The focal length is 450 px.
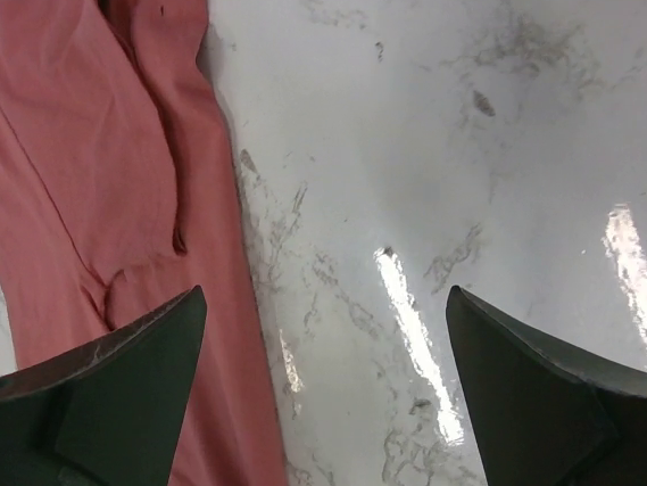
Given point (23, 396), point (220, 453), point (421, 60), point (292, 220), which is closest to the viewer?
point (23, 396)

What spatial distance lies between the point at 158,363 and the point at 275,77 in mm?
173

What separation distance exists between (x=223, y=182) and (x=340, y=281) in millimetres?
87

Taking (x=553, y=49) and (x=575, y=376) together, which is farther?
(x=553, y=49)

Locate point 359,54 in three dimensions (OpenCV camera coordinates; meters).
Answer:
(0.018, -0.091, 0.214)

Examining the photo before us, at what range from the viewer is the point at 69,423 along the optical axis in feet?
0.243

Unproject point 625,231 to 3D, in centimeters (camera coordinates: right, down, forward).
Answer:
(12.2, -0.5, 17.6)

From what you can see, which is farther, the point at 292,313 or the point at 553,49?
the point at 292,313

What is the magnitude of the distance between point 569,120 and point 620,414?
0.151 meters

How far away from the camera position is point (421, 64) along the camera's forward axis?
0.201 meters

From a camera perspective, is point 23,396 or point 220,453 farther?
point 220,453

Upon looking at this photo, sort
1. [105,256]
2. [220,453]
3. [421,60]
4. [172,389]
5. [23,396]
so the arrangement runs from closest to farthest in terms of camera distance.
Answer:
[23,396]
[172,389]
[421,60]
[220,453]
[105,256]

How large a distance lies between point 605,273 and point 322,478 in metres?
0.192

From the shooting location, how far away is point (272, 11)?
0.758 feet

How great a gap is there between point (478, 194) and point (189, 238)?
0.165 meters

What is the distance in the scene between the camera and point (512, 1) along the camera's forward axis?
0.594 ft

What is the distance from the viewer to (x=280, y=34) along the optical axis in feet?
0.757

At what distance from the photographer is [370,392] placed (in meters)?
0.240

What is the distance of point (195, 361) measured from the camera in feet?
0.463

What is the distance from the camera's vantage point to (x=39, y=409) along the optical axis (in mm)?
67

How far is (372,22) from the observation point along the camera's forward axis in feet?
0.683

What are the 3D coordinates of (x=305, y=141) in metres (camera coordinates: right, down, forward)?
(-0.009, -0.053, 0.234)

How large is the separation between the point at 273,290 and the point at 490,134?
0.468 feet
